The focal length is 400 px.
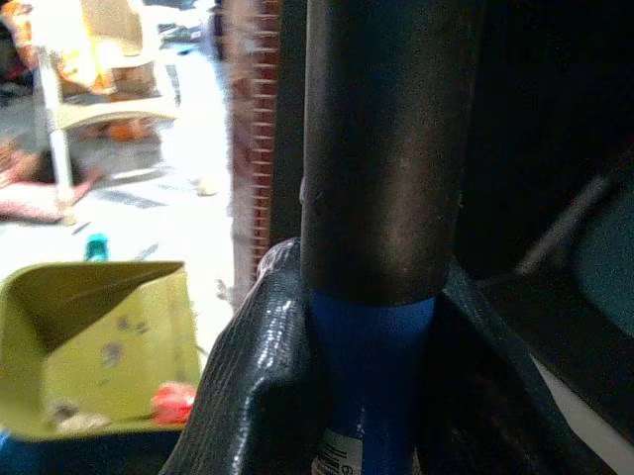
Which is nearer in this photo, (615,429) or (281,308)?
(281,308)

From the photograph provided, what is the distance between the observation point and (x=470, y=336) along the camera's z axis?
60 millimetres

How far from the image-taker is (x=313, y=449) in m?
0.06

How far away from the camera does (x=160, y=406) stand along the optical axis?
2.049 ft

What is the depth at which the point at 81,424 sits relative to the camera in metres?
0.60

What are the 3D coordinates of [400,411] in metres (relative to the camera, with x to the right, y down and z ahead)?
(0.014, 0.029, 0.066)

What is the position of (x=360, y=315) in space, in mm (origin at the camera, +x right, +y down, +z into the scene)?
(6, 12, 59)

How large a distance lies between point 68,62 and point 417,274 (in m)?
1.68

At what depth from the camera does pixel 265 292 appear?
0.210 ft

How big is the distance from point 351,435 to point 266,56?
1.738 feet

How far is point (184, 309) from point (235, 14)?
0.47 m

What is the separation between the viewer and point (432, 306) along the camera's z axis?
2.48 inches

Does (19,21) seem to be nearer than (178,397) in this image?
No

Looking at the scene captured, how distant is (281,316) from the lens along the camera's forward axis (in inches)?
2.41

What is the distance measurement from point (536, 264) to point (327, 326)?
2.851ft

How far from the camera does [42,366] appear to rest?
2.009 ft

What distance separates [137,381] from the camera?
2.137 feet

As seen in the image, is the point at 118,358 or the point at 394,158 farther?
the point at 118,358

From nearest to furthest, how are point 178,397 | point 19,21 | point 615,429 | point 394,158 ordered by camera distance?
point 394,158 < point 615,429 < point 178,397 < point 19,21

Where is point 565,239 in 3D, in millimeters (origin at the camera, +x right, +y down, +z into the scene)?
(493, 14, 800)

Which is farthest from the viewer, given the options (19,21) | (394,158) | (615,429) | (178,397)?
(19,21)

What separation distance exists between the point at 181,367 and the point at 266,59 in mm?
498

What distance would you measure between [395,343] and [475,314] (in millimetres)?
13
